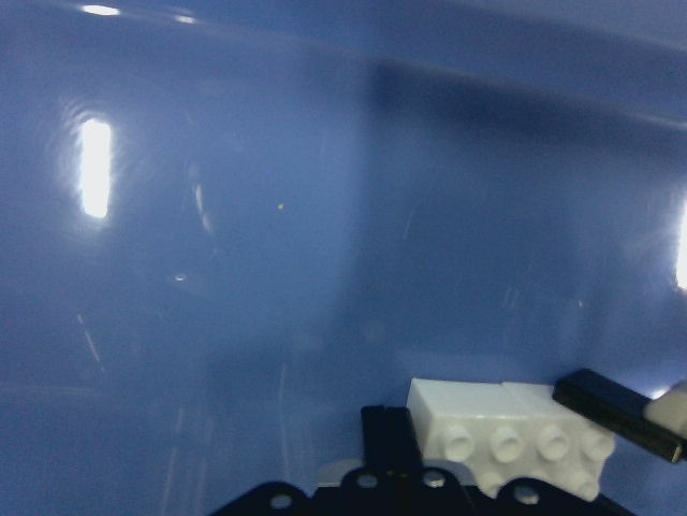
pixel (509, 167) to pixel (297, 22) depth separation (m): 0.024
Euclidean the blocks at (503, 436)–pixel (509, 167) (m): 0.078
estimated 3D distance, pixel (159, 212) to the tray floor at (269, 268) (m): 0.033
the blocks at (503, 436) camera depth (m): 0.143
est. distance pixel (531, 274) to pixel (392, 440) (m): 0.068
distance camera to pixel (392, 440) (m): 0.134
